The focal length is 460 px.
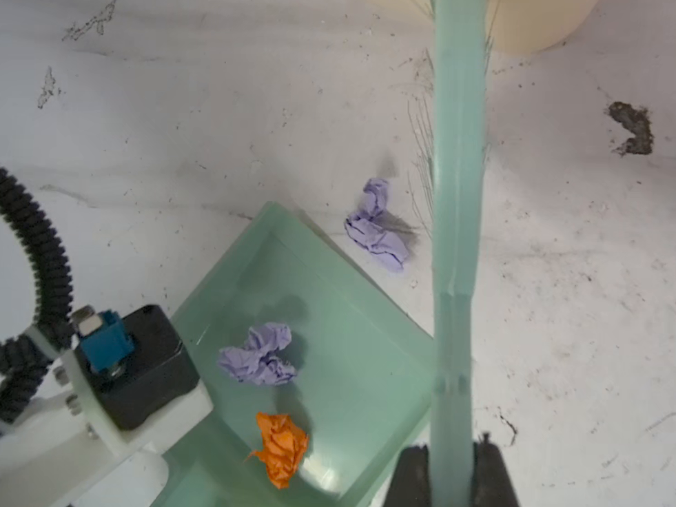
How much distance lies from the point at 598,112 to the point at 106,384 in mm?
252

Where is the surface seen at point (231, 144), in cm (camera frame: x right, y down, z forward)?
(-6.4, -6.7, 31.6)

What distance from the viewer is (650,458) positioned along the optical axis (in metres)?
0.213

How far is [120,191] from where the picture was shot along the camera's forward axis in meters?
0.347

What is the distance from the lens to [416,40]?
270mm

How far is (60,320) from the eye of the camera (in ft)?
0.614

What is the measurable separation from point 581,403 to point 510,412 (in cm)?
3.7

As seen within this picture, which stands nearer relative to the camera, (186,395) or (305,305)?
(186,395)

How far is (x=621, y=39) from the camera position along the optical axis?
0.222 meters

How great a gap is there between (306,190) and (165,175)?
10.0cm

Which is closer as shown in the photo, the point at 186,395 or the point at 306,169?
the point at 186,395

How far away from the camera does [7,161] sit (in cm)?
38.7

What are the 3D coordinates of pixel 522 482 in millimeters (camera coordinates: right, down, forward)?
(96, 111, 237)

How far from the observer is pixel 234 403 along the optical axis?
304 mm

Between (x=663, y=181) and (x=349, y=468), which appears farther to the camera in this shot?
(x=349, y=468)

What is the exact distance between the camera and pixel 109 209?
1.146 feet

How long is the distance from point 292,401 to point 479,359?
0.111m
